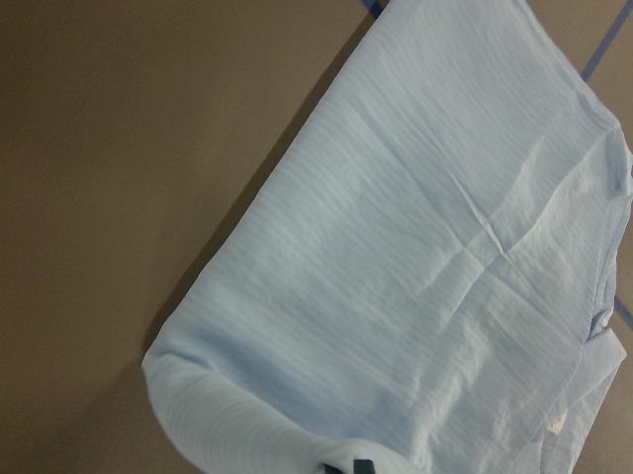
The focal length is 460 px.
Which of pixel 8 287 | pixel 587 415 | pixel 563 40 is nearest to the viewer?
pixel 8 287

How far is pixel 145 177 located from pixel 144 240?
0.04 m

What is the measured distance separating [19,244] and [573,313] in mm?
436

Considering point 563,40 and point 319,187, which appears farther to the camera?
point 563,40

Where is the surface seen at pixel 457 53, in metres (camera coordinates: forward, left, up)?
(0.341, -0.104, 0.138)

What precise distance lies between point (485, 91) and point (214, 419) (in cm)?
30.2

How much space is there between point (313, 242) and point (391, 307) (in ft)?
0.27

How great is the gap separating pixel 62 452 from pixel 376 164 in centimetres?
26.3

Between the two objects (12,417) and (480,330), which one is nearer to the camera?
(12,417)

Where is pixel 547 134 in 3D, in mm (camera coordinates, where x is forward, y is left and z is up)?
(388, -194, 89)

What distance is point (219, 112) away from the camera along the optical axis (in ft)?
0.91

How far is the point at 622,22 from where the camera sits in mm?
413

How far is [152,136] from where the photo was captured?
0.26 metres

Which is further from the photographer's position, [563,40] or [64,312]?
[563,40]

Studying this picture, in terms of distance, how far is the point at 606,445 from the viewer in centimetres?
46.2

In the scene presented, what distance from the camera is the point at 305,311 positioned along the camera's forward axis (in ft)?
1.02

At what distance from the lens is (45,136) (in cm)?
24.2

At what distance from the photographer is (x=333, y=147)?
1.015 ft

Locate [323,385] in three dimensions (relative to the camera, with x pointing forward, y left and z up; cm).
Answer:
(32.1, -0.5, -10.2)

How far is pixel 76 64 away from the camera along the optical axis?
244 millimetres

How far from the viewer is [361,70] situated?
1.020 feet

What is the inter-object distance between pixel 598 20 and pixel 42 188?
455mm

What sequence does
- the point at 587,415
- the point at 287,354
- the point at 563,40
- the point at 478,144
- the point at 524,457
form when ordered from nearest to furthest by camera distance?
the point at 287,354, the point at 478,144, the point at 563,40, the point at 524,457, the point at 587,415
